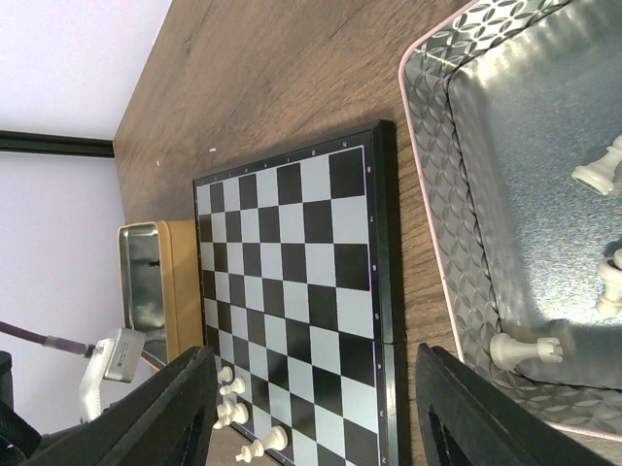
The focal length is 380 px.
**Tell me how far into the scene the spot at pixel (329, 364) sits, measured from the camera.
A: 0.283 m
B: 0.443 m**
A

**Say the depth of the spot at pixel (335, 50).
A: 0.282 m
B: 0.191 m**
A

**Going by depth from the camera, is the spot at pixel (189, 94) the nearer one relative to the spot at pixel (504, 174)?
A: No
B: Yes**
A

